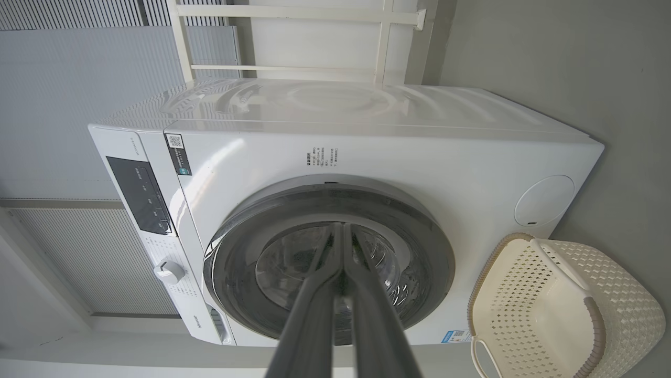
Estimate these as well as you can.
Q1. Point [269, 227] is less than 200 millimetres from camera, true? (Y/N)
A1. N

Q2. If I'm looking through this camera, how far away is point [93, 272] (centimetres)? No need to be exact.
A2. 137 centimetres

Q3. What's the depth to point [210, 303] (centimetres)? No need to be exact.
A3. 56 centimetres

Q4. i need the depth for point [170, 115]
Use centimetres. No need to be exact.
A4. 39 centimetres

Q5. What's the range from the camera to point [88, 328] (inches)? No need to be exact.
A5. 59 inches

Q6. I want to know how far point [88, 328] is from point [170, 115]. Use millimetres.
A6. 1928 millimetres

